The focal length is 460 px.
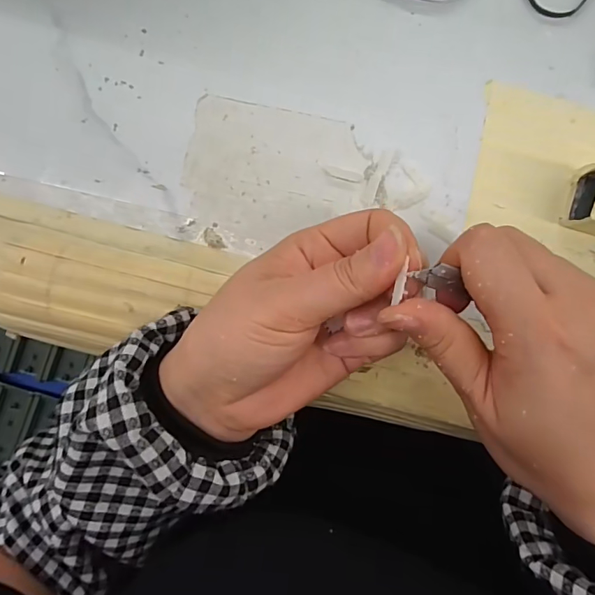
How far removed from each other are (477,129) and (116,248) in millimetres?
216

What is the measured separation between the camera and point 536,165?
243 mm

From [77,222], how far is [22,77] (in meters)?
0.089

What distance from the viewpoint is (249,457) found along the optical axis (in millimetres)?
227

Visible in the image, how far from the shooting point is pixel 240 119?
0.257m

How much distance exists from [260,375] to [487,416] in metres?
0.089

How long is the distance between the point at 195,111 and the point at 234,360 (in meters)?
0.153

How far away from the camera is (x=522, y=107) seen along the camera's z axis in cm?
24.1

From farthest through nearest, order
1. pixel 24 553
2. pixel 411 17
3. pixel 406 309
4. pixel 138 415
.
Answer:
pixel 24 553, pixel 411 17, pixel 138 415, pixel 406 309

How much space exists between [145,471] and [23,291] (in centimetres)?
13.3

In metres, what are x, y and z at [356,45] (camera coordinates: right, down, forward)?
(0.034, -0.146, 0.247)

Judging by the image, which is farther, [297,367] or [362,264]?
[297,367]

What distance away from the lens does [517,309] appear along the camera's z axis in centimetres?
15.0

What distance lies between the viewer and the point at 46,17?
263mm

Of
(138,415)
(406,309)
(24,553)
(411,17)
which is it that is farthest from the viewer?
(24,553)

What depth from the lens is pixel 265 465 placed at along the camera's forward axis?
0.227m

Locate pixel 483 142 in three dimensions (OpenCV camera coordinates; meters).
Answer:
(0.108, -0.089, 0.245)

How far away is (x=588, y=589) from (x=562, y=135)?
217mm

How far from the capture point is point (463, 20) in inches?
9.38

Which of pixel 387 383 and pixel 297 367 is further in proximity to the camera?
pixel 387 383

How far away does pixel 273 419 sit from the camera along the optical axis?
20.9cm

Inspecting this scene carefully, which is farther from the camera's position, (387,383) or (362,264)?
(387,383)

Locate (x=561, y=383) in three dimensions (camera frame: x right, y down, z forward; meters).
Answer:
(0.089, 0.029, 0.148)
